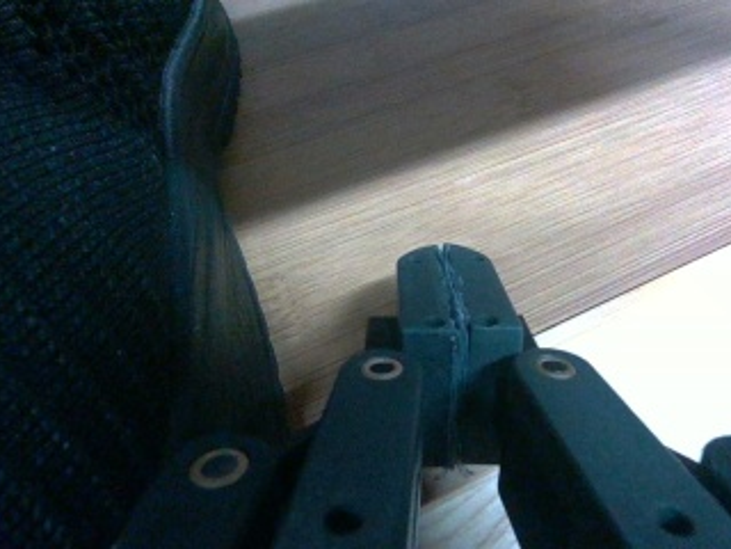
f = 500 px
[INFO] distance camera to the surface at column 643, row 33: 7 inches.
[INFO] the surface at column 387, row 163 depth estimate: 6 inches.
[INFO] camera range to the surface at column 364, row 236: 5 inches.
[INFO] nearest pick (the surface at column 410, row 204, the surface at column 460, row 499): The surface at column 460, row 499.
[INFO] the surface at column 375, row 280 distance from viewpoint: 5 inches.
